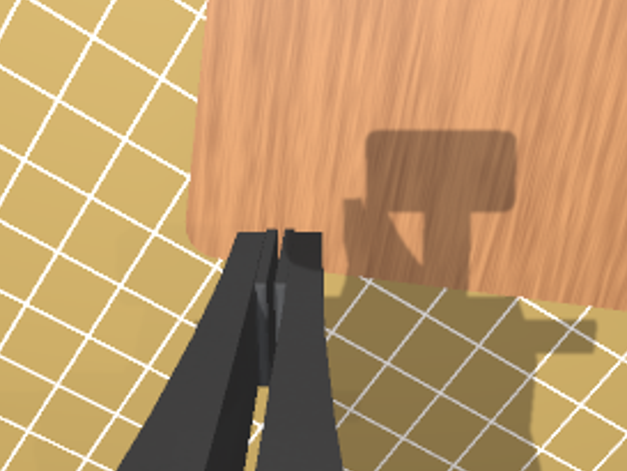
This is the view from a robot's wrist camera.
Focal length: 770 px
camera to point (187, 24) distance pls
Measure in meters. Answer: The camera is 0.255 meters from point (187, 24).
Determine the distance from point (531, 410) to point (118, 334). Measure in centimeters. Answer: Best guess: 16.9 centimeters.
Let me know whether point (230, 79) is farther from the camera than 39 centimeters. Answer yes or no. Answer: no
